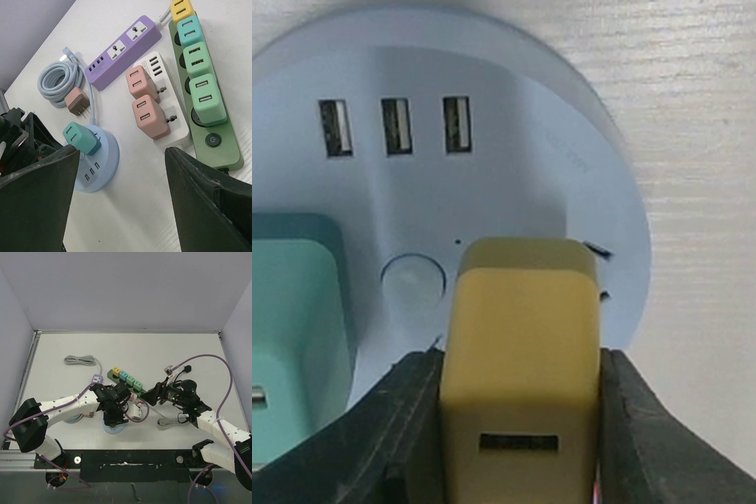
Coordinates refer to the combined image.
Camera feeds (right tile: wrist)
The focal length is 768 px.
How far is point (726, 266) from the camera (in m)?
0.21
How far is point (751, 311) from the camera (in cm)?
21.8
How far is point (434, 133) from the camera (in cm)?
15.1
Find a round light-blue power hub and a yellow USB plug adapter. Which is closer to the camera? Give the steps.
Round light-blue power hub: at (510, 72), depth: about 14.7 cm
Yellow USB plug adapter: at (522, 395), depth: about 11.7 cm
Comparison: 11.7 < 14.7
Closer: yellow USB plug adapter
